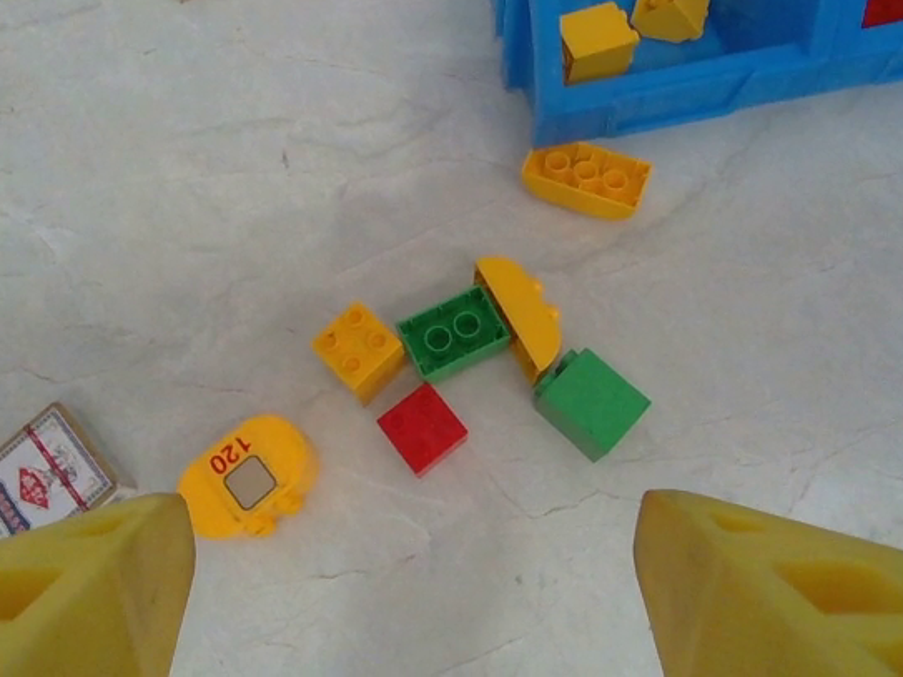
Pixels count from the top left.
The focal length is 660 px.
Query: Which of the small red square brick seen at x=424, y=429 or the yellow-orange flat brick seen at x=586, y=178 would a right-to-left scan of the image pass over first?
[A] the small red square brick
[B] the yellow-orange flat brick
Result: [B] the yellow-orange flat brick
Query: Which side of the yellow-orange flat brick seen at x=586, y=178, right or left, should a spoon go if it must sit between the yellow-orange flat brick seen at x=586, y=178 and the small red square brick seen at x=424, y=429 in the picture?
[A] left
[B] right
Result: [A] left
